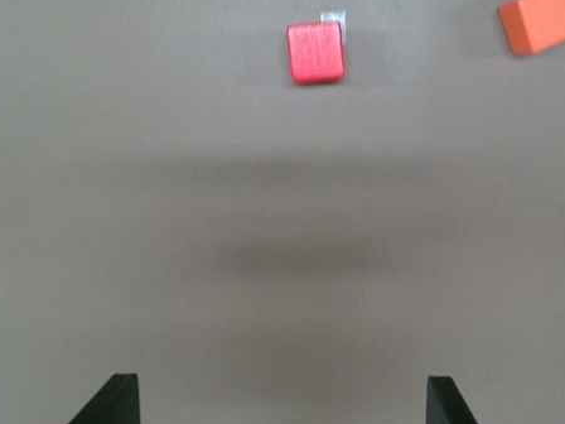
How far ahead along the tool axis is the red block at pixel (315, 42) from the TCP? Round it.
0.29 m

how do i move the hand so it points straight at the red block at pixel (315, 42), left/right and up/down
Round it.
0.01 m to the right, then 0.18 m up

